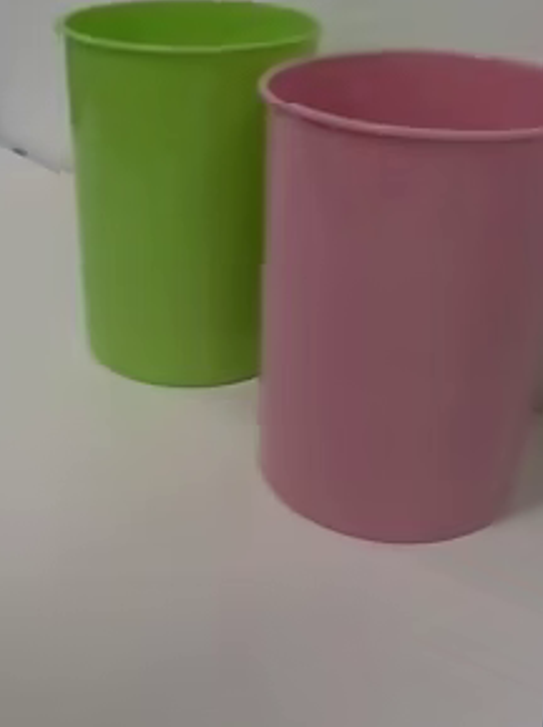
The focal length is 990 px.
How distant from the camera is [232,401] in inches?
25.66

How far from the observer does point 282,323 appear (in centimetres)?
51.4

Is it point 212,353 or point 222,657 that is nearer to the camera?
point 222,657

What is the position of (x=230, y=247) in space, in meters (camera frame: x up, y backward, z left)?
(0.071, -0.620, 0.027)

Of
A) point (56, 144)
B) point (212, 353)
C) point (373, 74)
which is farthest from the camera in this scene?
point (56, 144)

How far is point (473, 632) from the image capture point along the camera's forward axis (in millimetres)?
475

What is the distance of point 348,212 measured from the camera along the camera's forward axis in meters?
0.46

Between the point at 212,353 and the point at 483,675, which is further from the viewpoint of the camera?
the point at 212,353

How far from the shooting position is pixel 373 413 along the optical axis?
499 millimetres

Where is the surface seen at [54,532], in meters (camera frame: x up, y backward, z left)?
(-0.091, -0.522, 0.118)

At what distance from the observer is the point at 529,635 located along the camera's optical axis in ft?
1.56

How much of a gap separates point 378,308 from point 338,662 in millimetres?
165

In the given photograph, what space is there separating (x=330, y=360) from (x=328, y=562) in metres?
0.11

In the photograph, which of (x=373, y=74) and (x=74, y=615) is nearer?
(x=74, y=615)

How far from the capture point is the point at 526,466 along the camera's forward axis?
0.60m

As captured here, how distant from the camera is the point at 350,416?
50.3 centimetres

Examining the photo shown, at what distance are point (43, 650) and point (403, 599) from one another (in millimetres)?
178

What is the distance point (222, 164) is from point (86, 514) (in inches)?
8.63

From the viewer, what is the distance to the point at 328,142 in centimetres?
44.4

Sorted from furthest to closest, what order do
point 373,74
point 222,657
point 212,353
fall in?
point 212,353 → point 373,74 → point 222,657

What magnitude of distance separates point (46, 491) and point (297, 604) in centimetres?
16.4

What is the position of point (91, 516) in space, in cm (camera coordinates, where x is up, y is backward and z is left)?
(-8.5, -53.5, 9.9)

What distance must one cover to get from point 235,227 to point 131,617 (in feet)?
0.84
